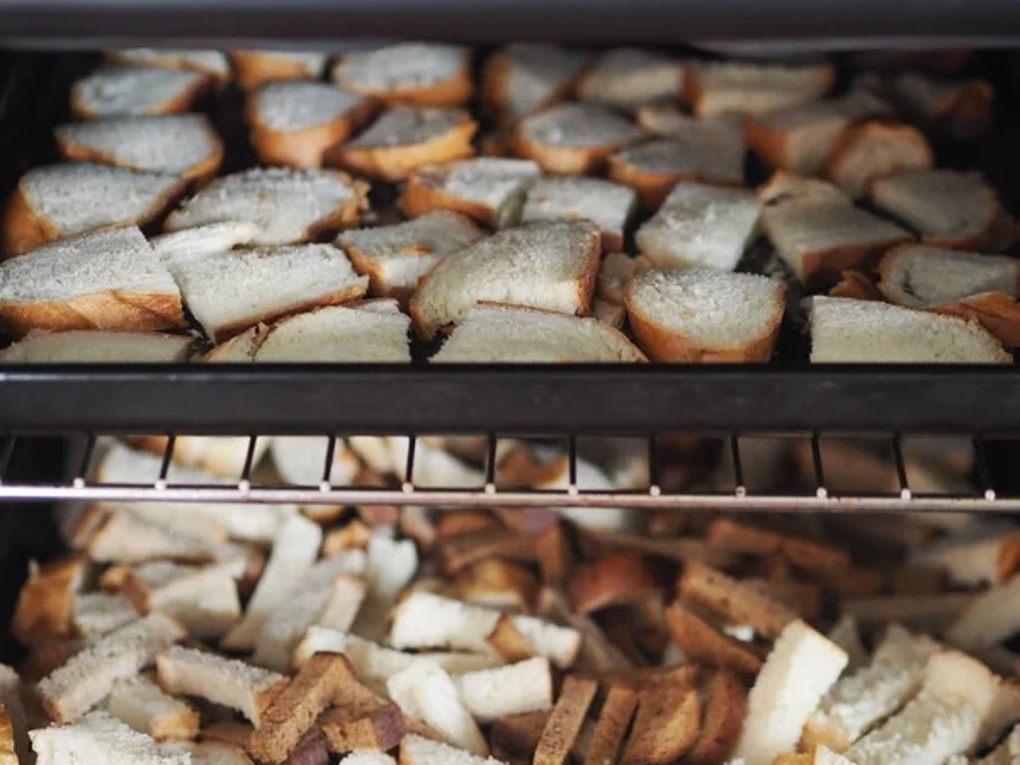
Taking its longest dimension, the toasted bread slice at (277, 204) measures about 7.5 cm.
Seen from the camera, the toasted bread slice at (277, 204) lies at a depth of 63.7 cm.
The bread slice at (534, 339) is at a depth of 57.5 cm.
